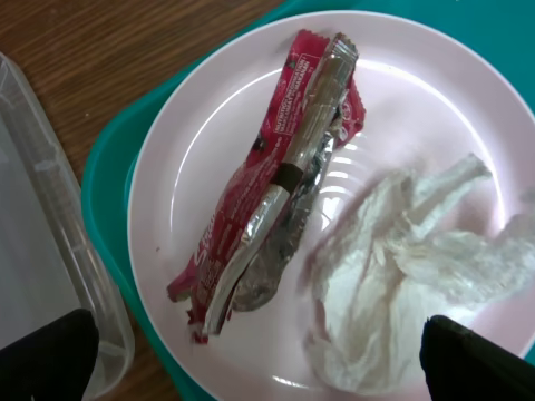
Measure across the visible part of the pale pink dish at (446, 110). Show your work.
Real span ≈ 18.6 cm
Edge pixels: (168, 348), (452, 40)
Span in the image = √((452 - 168)² + (348 - 40)²) = 419 px
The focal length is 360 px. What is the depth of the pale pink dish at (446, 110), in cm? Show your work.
Distance from the camera = focal length × real span / span in the image = 360 × 18.6 / 419 = 16.0 cm
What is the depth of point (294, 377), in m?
0.174
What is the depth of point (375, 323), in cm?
15.3
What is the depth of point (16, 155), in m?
0.197
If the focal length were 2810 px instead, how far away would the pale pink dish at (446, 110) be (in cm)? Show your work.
Distance from the camera = focal length × real span / span in the image = 2810 × 18.6 / 419 = 124.7 cm
